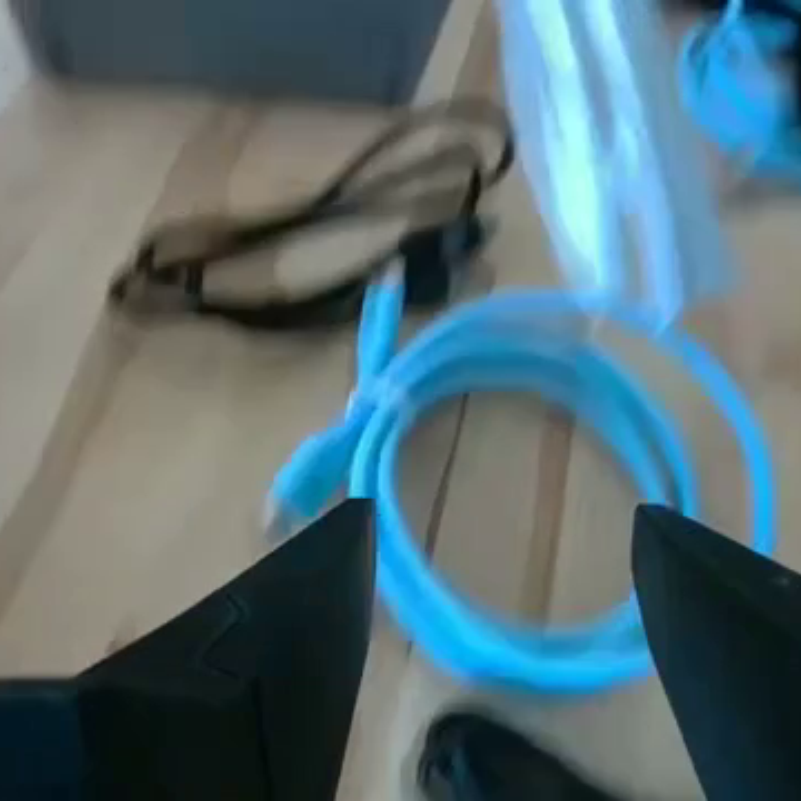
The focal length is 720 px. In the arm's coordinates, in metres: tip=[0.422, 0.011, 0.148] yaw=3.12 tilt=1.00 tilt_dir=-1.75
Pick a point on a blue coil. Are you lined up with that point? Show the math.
Blue coil: at (557, 490)
Spot straight below the gripper: (367, 728)
Gap right in the image: about 0.065 m
Gap up in the image: about 0.086 m
Image right, in the arm's axes = (cos(yaw), sin(yaw)) = (cos(3.12), sin(3.12)) = (-1.000, 0.022)
Image up, in the arm's axes = (-sin(yaw), cos(yaw)) = (-0.022, -1.000)
Move = gap right * image right + gap up * image up = 0.065 * (-1.000, 0.022) + 0.086 * (-0.022, -1.000) = (-0.067, -0.085) m
Goal = tip + move = (0.422, 0.011) + (-0.067, -0.085) = (0.355, -0.074) m
Length of the move = sqrt((-0.067)^2 + (-0.085)^2) = 0.108 m
Lined up (within 0.02 m)? 0.108 >= 0.02, so no
